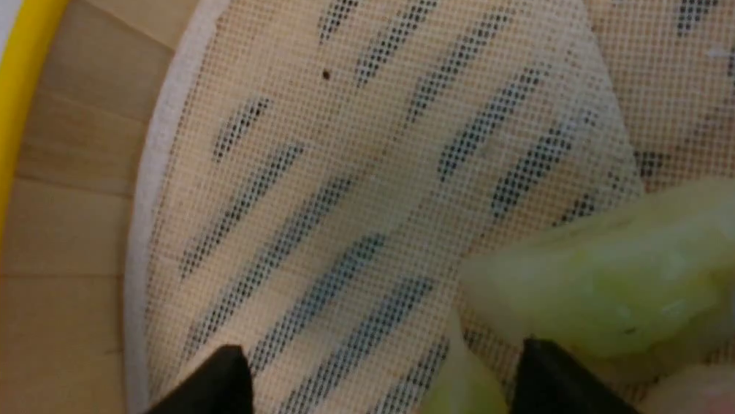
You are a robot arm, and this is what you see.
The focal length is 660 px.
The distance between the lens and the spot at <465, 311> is 0.128 m.
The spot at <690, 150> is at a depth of 0.120 m.
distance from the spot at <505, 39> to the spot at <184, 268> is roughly 0.083 m
